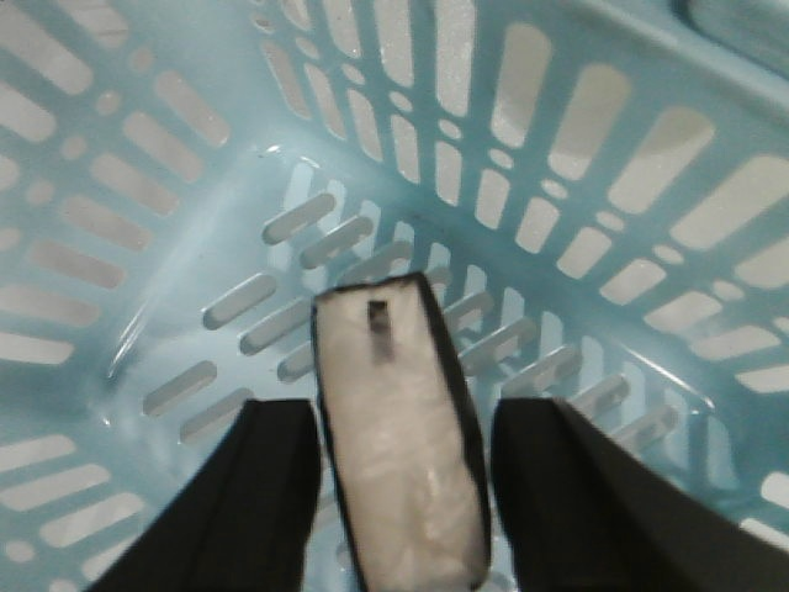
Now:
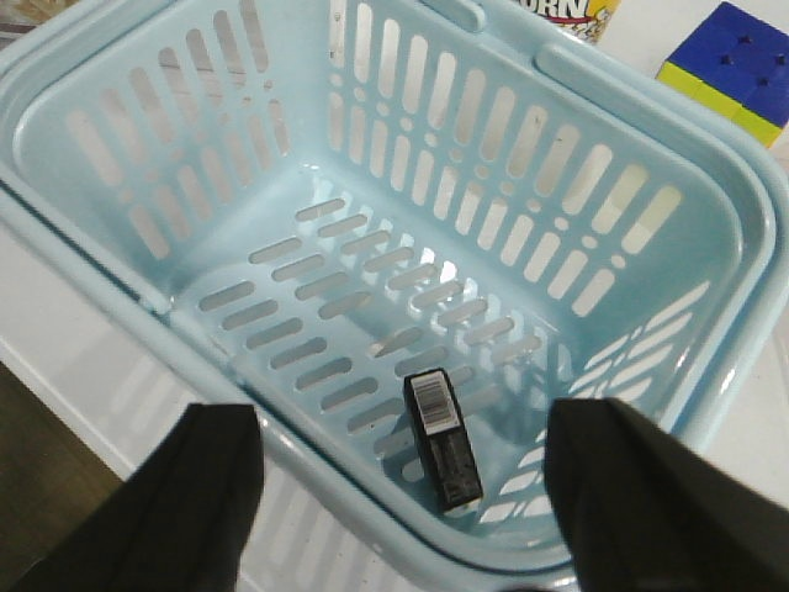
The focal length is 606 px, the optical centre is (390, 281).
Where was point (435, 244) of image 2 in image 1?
[486, 262]
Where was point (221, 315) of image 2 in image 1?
[176, 420]
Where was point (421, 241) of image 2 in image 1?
[461, 254]
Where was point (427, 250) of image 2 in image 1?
[473, 270]
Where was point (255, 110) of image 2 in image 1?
[133, 108]
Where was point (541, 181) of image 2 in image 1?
[690, 231]
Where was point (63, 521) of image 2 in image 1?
hidden
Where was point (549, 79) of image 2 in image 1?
[728, 54]
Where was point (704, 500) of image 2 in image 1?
on the gripper
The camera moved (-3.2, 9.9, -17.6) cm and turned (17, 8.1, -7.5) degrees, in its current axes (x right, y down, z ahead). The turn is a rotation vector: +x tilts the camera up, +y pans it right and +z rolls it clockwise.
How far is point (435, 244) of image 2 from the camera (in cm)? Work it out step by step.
Same point in image 1: (486, 262)
Lens distortion: small
Corrected for the turn = (486, 262) rotated by (-17, -8.1, 7.5) degrees = (391, 452)
Disparity in y = 452 - 244 = 208 px
Pixels from centre = 452 - 281 = 171 px
Depth = (focal length * move down - pixels from centre * move ahead) / disparity = (606 * 9.9 - 171 * (-17.6)) / 208 = (5999.4 - (-3009.6)) / 208 = 9009 / 208 = 43.3 cm
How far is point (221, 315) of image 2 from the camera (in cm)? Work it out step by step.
Same point in image 1: (176, 420)
Lens distortion: small
Corrected for the turn = (176, 420) rotated by (-17, -8.1, 7.5) degrees = (6, 605)
Disparity in y = 605 - 315 = 290 px
Pixels from centre = 605 - 281 = 324 px
Depth = (focal length * move down - pixels from centre * move ahead) / disparity = (606 * 9.9 - 324 * (-17.6)) / 290 = (5999.4 - (-5702.4)) / 290 = 11701.8 / 290 = 40.4 cm
